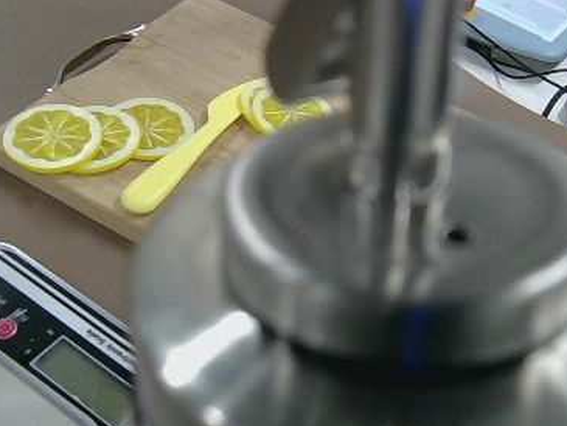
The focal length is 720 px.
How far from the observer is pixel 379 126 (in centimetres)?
11.2

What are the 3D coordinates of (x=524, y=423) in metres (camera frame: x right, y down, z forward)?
(0.034, 0.030, 0.102)

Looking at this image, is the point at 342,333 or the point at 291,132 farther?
the point at 291,132

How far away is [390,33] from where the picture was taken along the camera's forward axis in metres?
0.102

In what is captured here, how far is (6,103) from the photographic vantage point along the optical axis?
49.0 centimetres

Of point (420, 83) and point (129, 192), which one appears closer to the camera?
point (420, 83)

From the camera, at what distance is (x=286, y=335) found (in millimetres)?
111

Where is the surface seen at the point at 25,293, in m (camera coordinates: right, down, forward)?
(-0.130, 0.040, 0.364)

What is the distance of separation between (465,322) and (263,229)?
0.035 m

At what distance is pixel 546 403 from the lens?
0.104 m

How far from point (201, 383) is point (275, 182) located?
0.122 feet

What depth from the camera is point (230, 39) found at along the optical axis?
554 mm

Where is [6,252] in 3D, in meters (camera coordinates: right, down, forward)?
(-0.145, 0.021, 0.379)

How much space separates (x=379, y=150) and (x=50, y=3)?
20.86 inches

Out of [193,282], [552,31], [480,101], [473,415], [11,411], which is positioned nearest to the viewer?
[473,415]

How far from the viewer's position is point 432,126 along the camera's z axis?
0.112 metres

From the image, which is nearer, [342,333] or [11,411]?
[342,333]

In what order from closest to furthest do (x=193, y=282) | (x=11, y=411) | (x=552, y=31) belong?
(x=193, y=282)
(x=11, y=411)
(x=552, y=31)

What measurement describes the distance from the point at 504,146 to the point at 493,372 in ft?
0.150

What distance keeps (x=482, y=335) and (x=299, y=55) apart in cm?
5.4

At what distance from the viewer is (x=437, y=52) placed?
10.4 cm

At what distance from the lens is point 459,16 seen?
0.104 meters

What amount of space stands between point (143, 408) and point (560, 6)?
2.849ft
